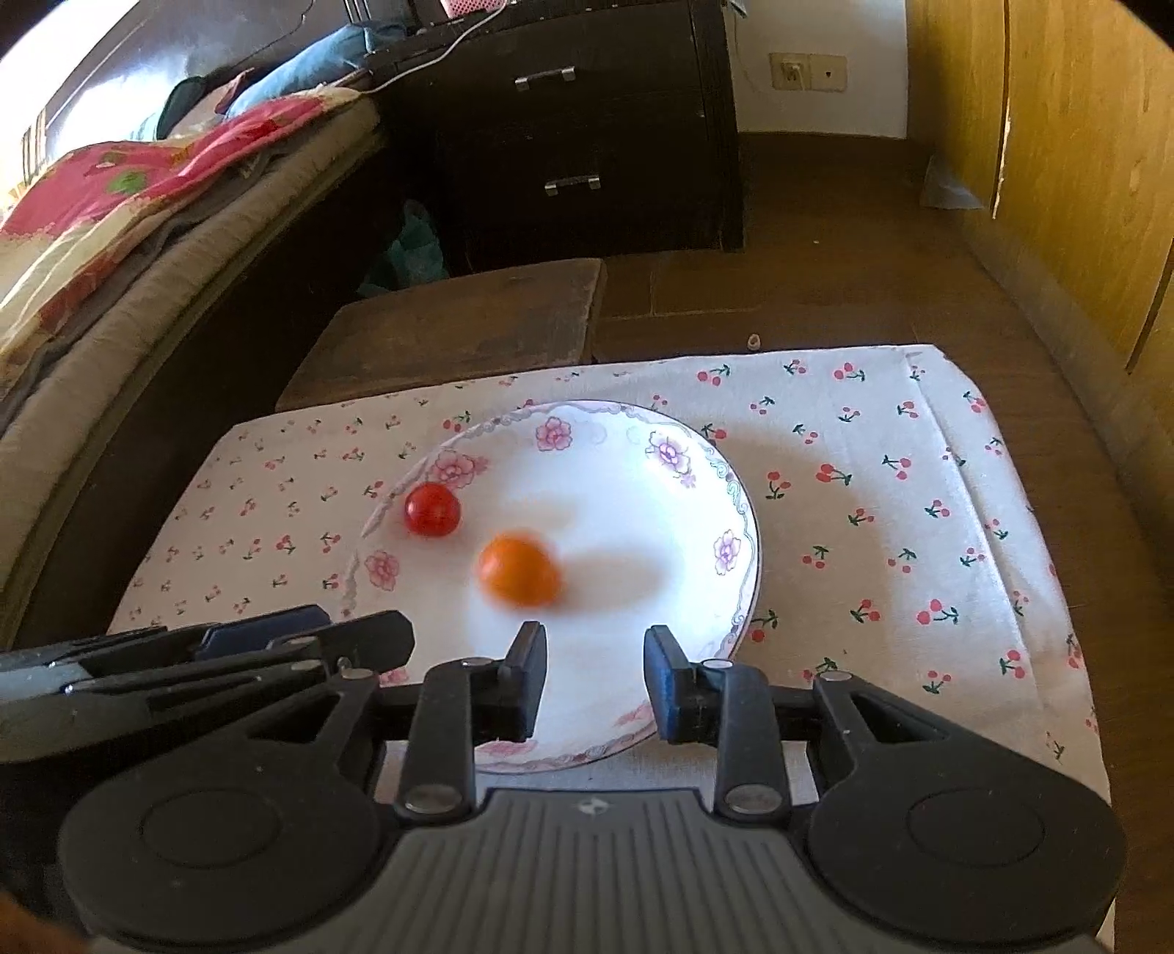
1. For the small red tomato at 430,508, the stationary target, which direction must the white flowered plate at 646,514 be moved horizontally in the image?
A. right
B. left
B
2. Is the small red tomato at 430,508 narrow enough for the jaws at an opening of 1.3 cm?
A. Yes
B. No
B
